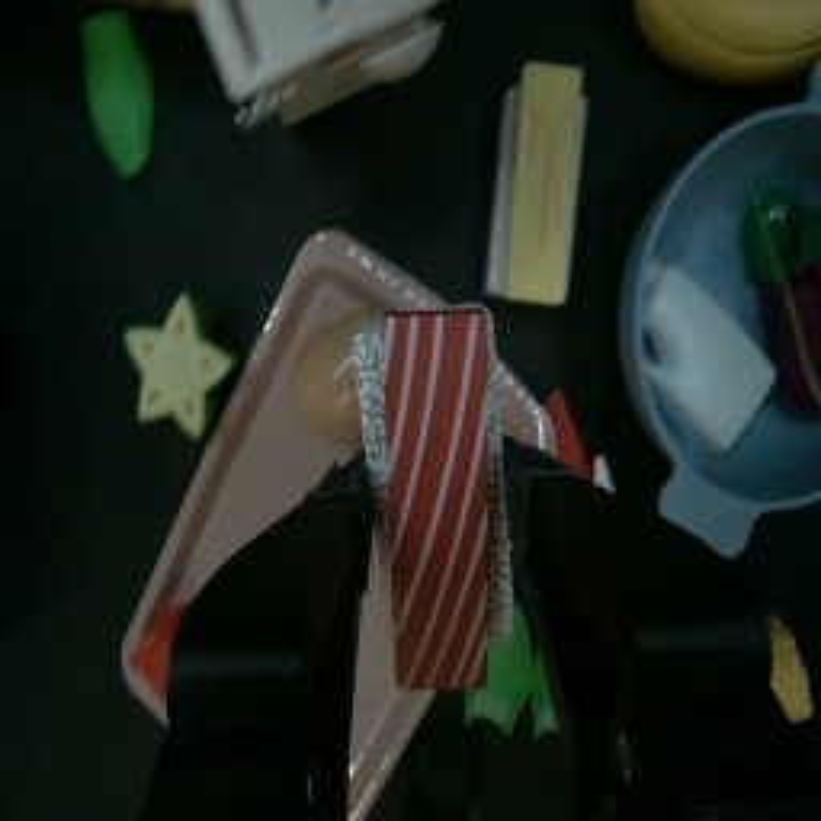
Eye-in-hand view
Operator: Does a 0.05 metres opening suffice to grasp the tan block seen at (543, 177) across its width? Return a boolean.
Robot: true
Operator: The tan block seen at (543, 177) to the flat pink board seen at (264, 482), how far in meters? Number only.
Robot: 0.179
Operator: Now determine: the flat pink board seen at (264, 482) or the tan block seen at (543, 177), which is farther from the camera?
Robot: flat pink board
